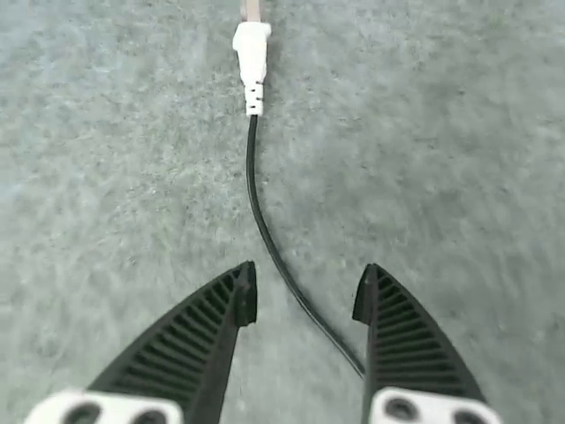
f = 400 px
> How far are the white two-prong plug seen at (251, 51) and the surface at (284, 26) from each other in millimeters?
31
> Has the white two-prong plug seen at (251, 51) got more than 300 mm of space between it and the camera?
no
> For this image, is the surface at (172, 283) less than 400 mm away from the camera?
yes
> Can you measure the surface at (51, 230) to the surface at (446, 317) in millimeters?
188
